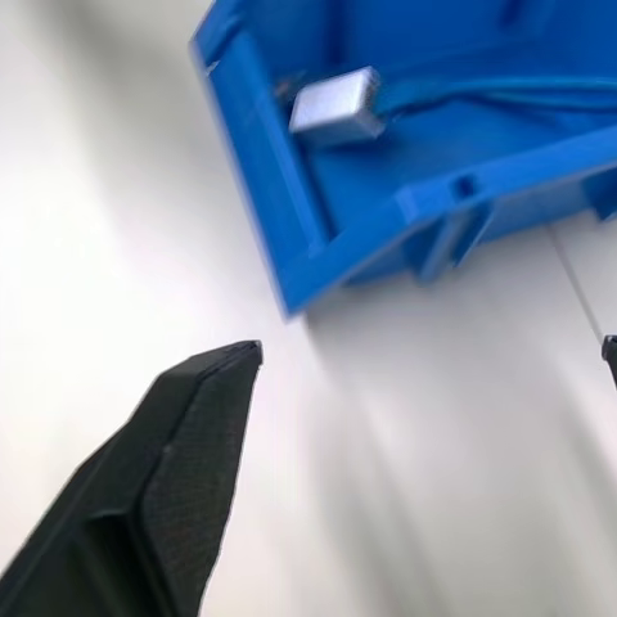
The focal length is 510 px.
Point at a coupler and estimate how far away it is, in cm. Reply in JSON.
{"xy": [339, 109], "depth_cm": 20.3}
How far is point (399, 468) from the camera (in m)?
0.191
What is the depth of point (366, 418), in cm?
19.5
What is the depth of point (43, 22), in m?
0.239
